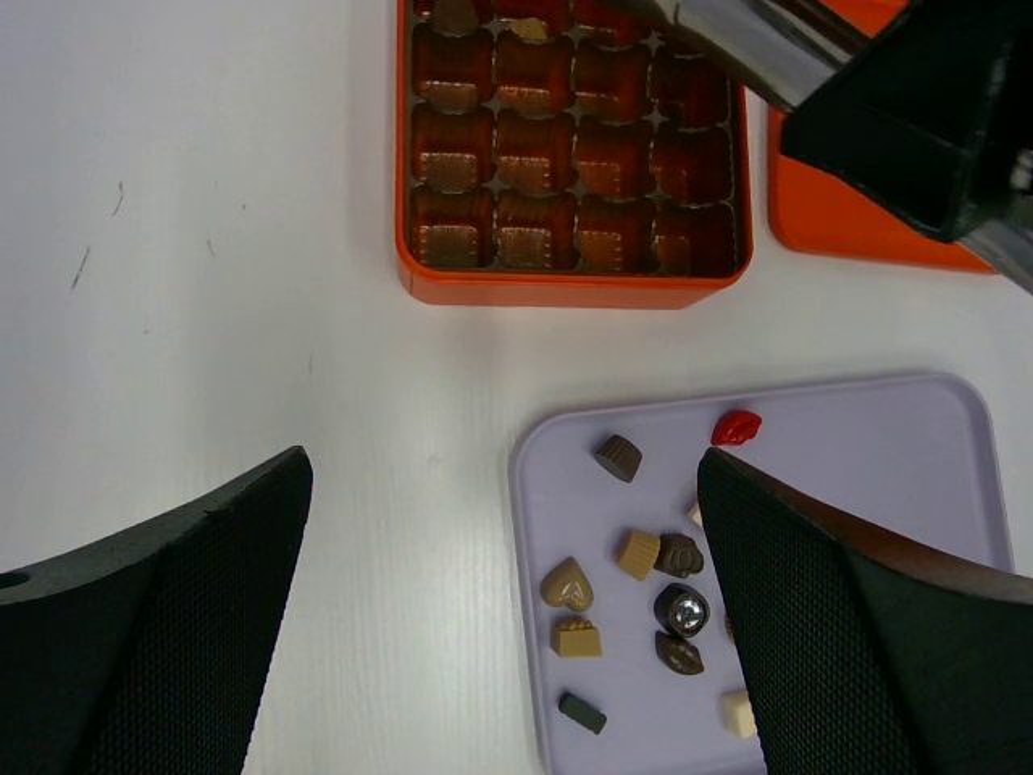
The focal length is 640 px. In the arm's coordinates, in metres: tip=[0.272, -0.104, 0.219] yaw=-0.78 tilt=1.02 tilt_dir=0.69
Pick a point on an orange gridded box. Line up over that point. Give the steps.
Orange gridded box: pixel (572, 149)
Going straight down, the gripper lands at: (446, 472)
Gap right in the image ≈ 0.067 m
Gap up in the image ≈ 0.184 m
Image right, in the arm's axes = (cos(yaw), sin(yaw)) = (cos(-0.78), sin(-0.78)) = (0.711, -0.703)
Image up, in the arm's axes = (-sin(yaw), cos(yaw)) = (0.703, 0.711)
Move = gap right · image right + gap up · image up = 0.067 · (0.711, -0.703) + 0.184 · (0.703, 0.711) = (0.177, 0.084) m
New position = tip + move = (0.272, -0.104) + (0.177, 0.084) = (0.449, -0.020) m
Distance to move = √(0.177² + 0.084²) = 0.196 m
Lined up before moving (within 0.02 m)? 0.196 ≥ 0.02, so no
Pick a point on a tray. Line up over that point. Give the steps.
Tray: pixel (894, 451)
Going straight down, the gripper lands at: (446, 472)
Gap right in the image ≈ 0.279 m
Gap up in the image ≈ 0.013 m
Image right, in the arm's axes = (cos(yaw), sin(yaw)) = (cos(-0.78), sin(-0.78)) = (0.711, -0.703)
Image up, in the arm's axes = (-sin(yaw), cos(yaw)) = (0.703, 0.711)
Move = gap right · image right + gap up · image up = 0.279 · (0.711, -0.703) + 0.013 · (0.703, 0.711) = (0.208, -0.187) m
New position = tip + move = (0.272, -0.104) + (0.208, -0.187) = (0.480, -0.291) m
Distance to move = √(0.208² + (-0.187)²) = 0.280 m
Lined up before moving (within 0.02 m)? 0.280 ≥ 0.02, so no
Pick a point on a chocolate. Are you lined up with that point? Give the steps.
Chocolate: pixel (675, 653)
Going straight down, the gripper lands at: (446, 472)
Gap right in the image ≈ 0.127 m
Gap up in the image ≈ -0.100 m
Image right, in the arm's axes = (cos(yaw), sin(yaw)) = (cos(-0.78), sin(-0.78)) = (0.711, -0.703)
Image up, in the arm's axes = (-sin(yaw), cos(yaw)) = (0.703, 0.711)
Move = gap right · image right + gap up · image up = 0.127 · (0.711, -0.703) + (-0.100) · (0.703, 0.711) = (0.020, -0.160) m
New position = tip + move = (0.272, -0.104) + (0.020, -0.160) = (0.292, -0.264) m
Distance to move = √(0.020² + (-0.160)²) = 0.161 m
Lined up (within 0.02 m)? 0.161 ≥ 0.02, so no
